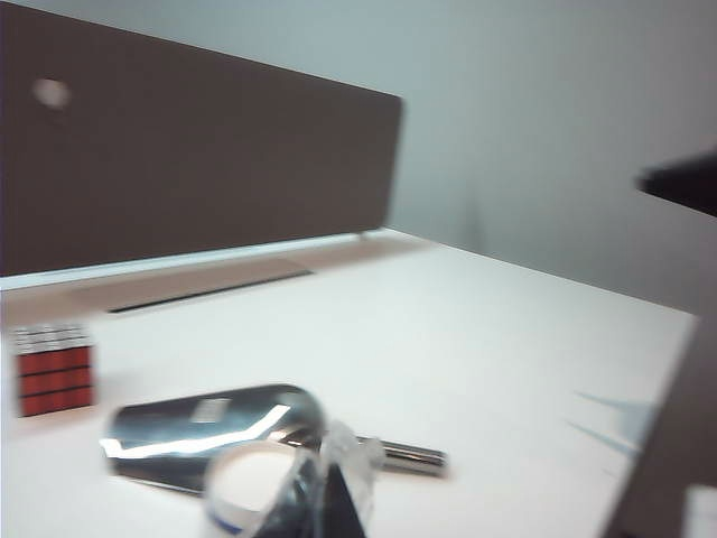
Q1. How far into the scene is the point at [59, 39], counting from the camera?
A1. About 0.611 meters

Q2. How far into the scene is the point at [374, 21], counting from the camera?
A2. About 1.479 meters

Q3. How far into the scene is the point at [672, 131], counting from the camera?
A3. About 1.124 meters

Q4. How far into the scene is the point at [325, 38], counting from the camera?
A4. About 1.582 meters

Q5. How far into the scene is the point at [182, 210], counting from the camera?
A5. About 0.814 meters

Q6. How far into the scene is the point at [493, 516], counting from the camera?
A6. About 0.392 meters

